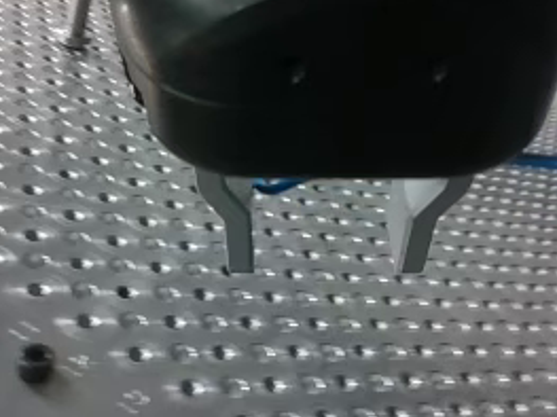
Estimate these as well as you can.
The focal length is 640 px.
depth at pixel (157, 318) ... 214 millimeters
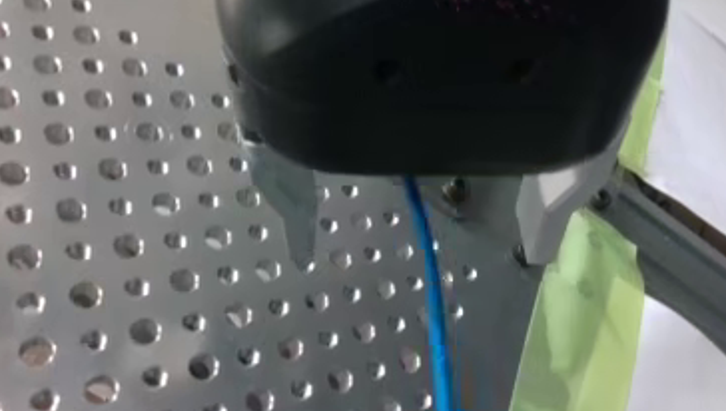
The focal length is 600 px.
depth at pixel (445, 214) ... 254 millimeters
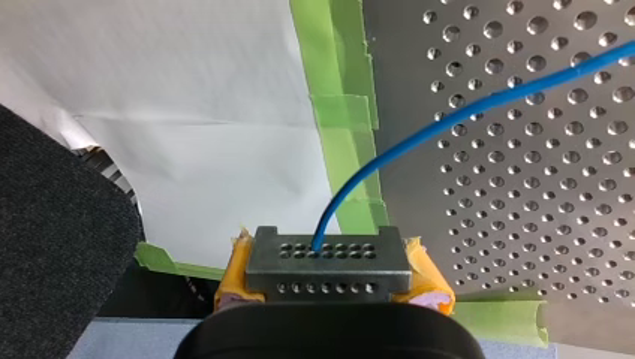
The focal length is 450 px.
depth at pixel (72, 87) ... 408 millimeters
